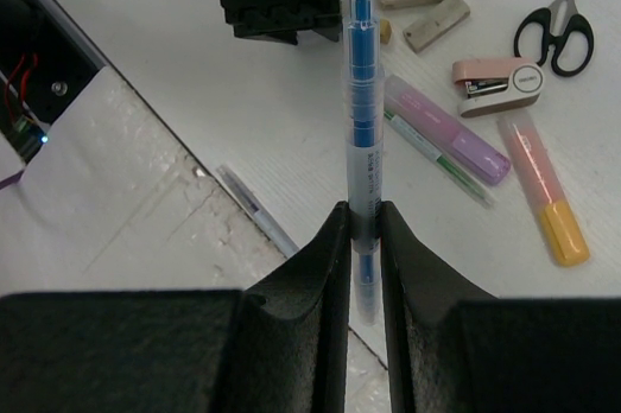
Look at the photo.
Looking at the picture, what's the actual width of the pink stapler?
I'd put it at 3.8 cm.
When you look at this photo, can you tell me which of the two, the pink stapler or the blue pen at (362, 71), is positioned farther away from the camera that took it?
The pink stapler lies farther out.
I'd like the real length of the pink stapler, please.
Around 5.6 cm, longest side.
